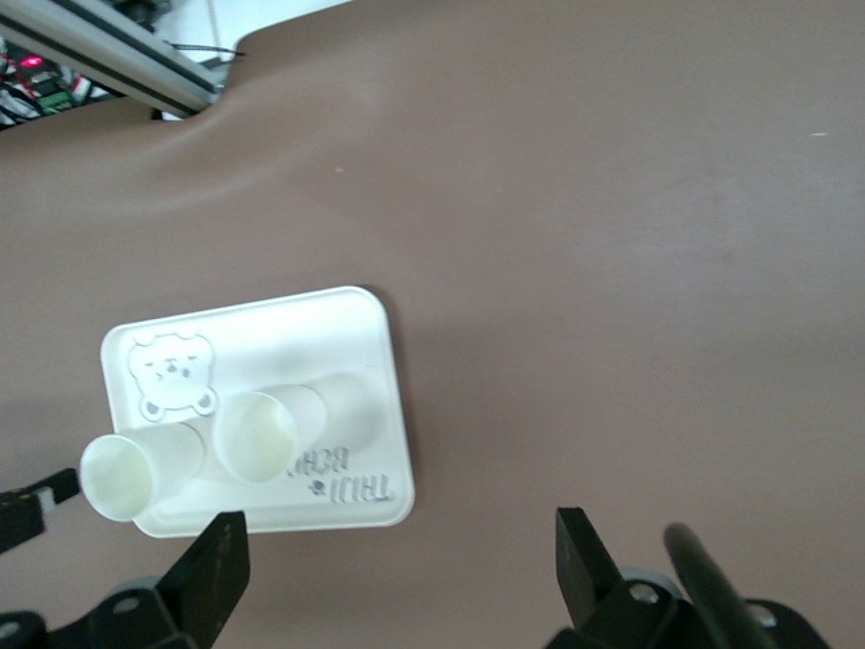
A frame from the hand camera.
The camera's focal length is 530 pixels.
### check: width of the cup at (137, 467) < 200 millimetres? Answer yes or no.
yes

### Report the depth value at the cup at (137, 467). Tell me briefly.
Roughly 457 millimetres.

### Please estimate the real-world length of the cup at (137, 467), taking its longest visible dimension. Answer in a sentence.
It's 107 millimetres long.

